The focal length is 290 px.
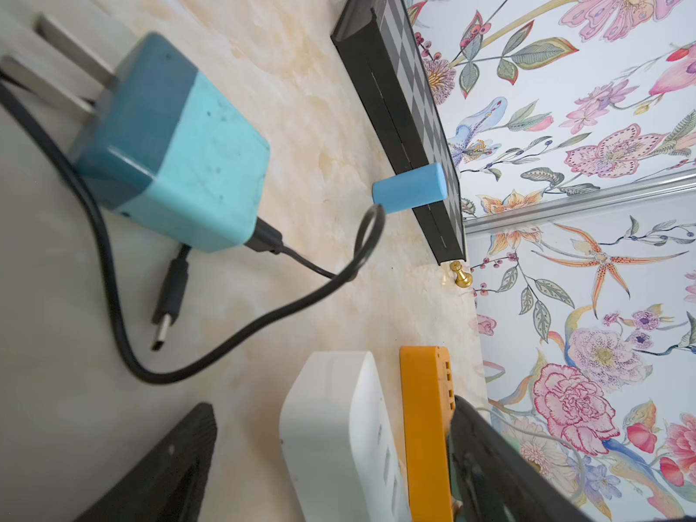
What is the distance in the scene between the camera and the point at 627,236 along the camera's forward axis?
2.265 feet

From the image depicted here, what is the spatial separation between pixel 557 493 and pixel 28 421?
115mm

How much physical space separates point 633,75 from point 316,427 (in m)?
0.647

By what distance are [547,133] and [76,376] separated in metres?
0.703

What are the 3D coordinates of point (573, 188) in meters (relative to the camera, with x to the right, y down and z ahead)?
(0.525, -0.161, 0.709)

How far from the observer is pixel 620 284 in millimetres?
670

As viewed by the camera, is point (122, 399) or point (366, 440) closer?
point (122, 399)

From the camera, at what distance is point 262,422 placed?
0.385ft

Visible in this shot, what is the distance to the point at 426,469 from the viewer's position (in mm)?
225

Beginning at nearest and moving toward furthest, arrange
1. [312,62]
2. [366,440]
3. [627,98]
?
[366,440], [312,62], [627,98]

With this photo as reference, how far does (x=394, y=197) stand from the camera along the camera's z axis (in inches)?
9.93

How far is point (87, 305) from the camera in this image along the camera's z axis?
7.4 cm

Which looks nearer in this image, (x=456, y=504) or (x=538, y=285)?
(x=456, y=504)

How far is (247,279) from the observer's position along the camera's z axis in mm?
122

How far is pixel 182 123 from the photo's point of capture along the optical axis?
0.240 feet

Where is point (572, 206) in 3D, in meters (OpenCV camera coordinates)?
(0.547, -0.125, 0.742)

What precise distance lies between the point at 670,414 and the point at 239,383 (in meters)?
0.821

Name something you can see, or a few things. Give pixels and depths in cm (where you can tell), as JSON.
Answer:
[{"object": "orange power strip", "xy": [425, 406], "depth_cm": 23.6}, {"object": "black cable", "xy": [165, 379]}]
